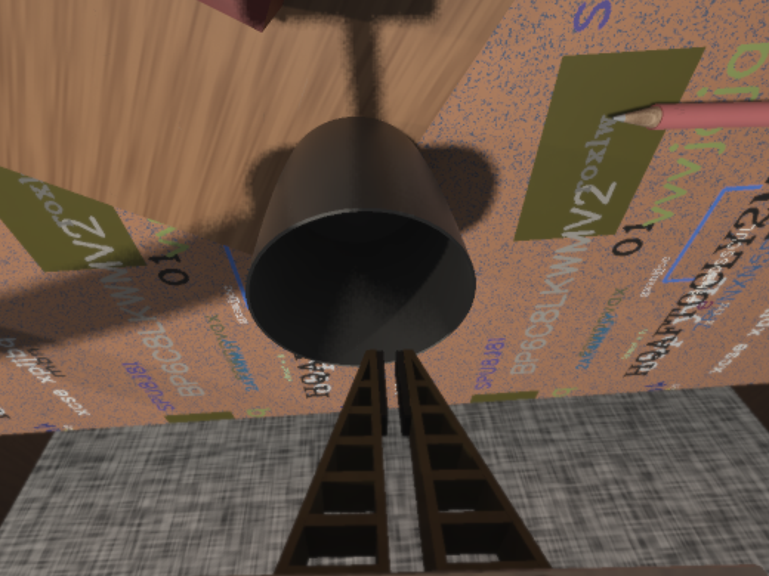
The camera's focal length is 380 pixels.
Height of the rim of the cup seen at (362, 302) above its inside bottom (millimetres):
93
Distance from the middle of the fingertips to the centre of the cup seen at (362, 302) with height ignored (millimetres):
21
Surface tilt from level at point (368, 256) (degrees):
84
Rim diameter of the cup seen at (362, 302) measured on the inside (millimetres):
94
